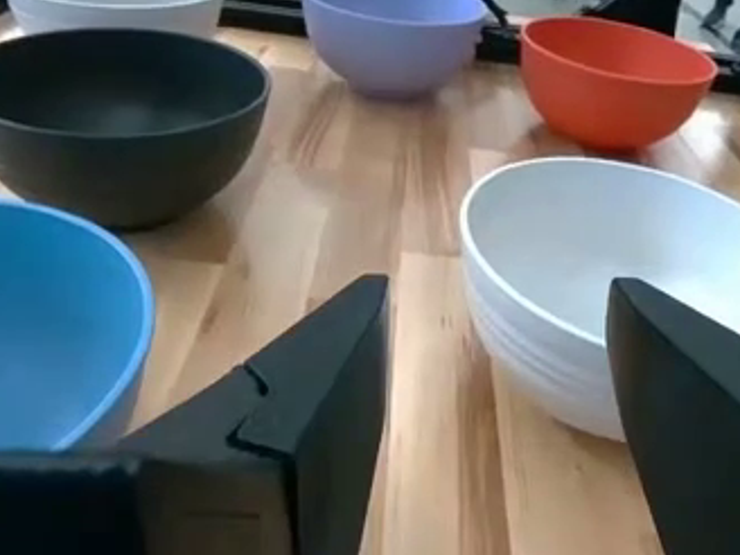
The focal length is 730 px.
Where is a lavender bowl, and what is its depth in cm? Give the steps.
Pixel: (391, 23)
Endpoints: (310, 34), (479, 34)
Apparent size = 479 - 310 = 169 px
Actual size ~ 12.6 cm
Distance from the camera = focal length * actual size / apparent size = 730 * 12.6 / 169 = 54.4 cm
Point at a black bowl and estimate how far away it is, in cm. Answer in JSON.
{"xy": [111, 116], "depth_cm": 41.9}
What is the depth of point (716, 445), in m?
0.075
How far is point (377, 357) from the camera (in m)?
0.090
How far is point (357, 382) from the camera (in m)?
0.079
